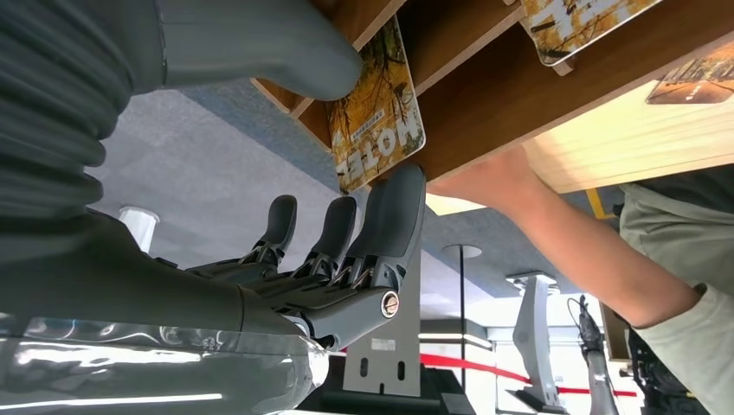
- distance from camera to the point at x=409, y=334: 101 centimeters.
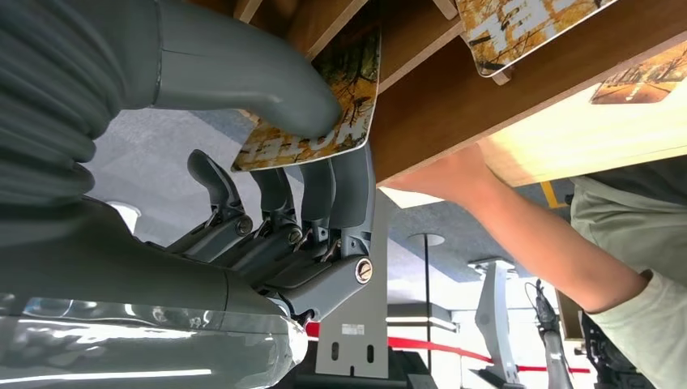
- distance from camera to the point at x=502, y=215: 38 centimeters.
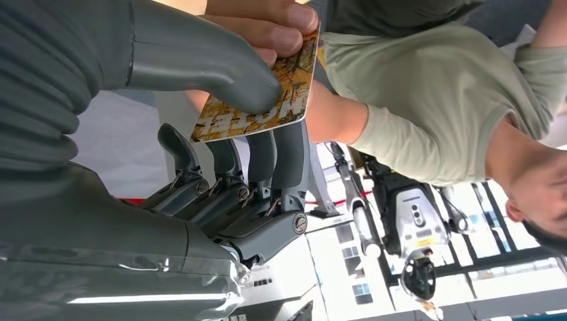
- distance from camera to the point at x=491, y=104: 58 centimeters.
